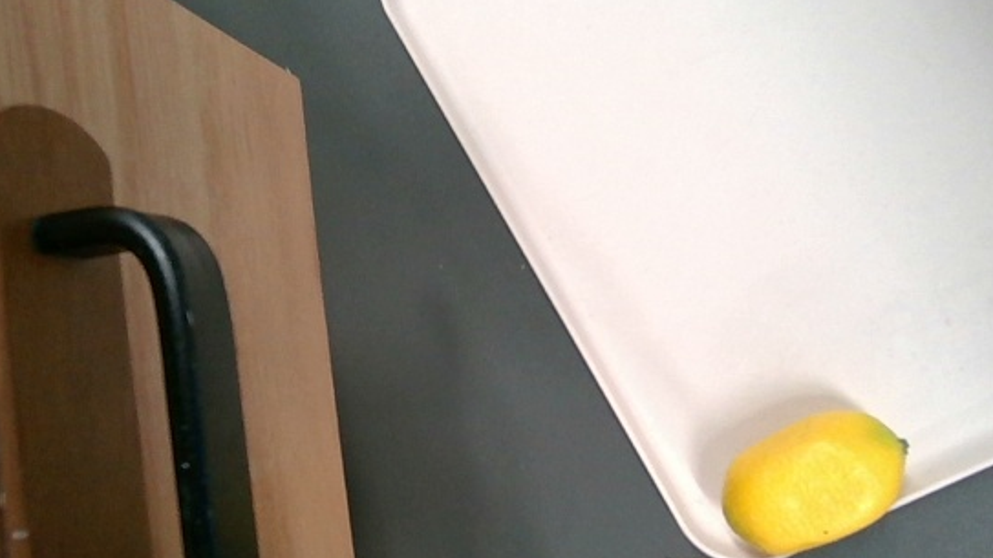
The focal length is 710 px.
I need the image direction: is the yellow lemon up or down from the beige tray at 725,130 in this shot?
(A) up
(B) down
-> B
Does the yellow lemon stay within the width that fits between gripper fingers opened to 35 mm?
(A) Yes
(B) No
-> B
